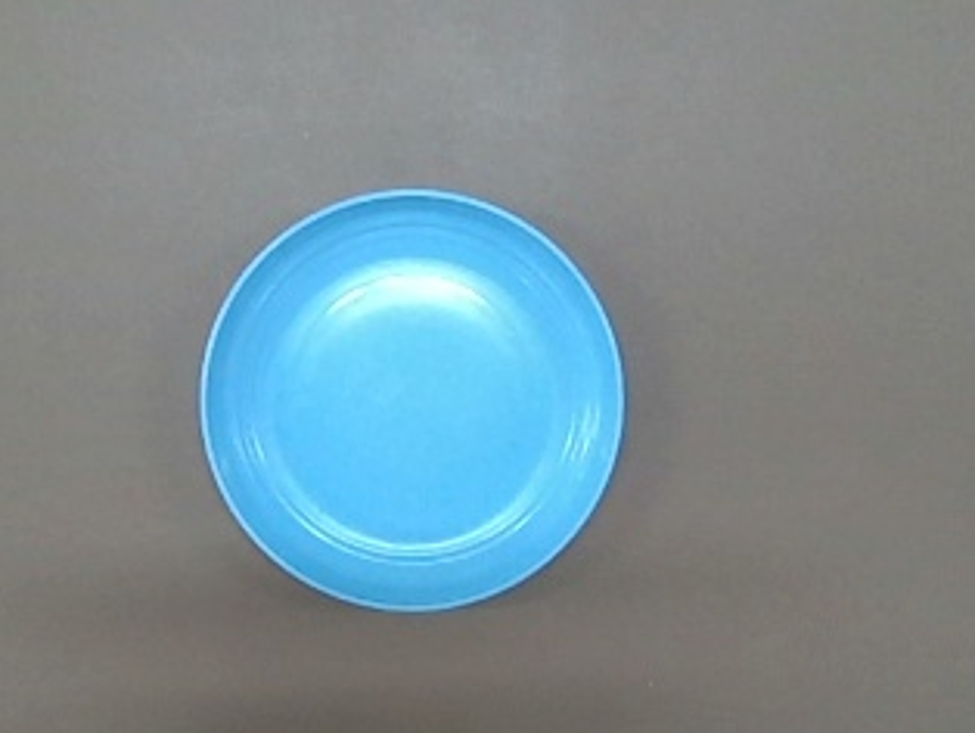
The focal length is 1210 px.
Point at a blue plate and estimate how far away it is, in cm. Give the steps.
Pixel: (408, 392)
Edges: (203, 400), (622, 400)
Apparent size = 622 - 203 = 419 px
Physical size ≈ 19.6 cm
Depth = focal length × physical size / apparent size = 1210 × 19.6 / 419 = 56.6 cm
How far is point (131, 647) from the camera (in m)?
0.604
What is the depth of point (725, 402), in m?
0.586
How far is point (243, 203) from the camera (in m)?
0.575
